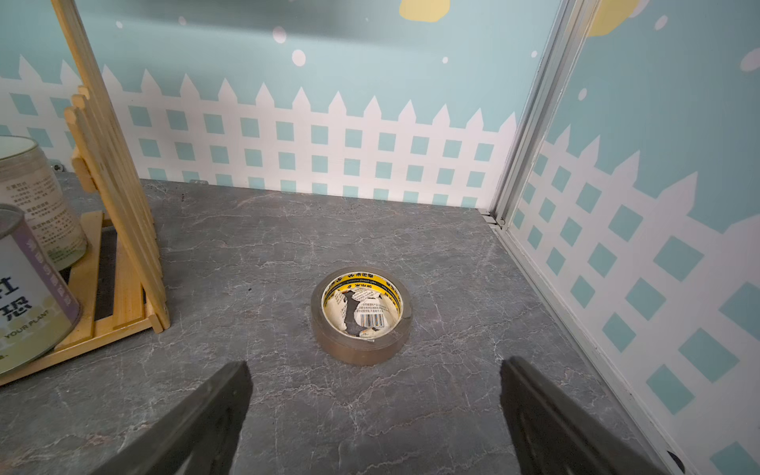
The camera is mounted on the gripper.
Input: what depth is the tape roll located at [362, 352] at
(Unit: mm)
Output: ~224 millimetres
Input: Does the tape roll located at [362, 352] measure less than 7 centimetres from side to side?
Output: No
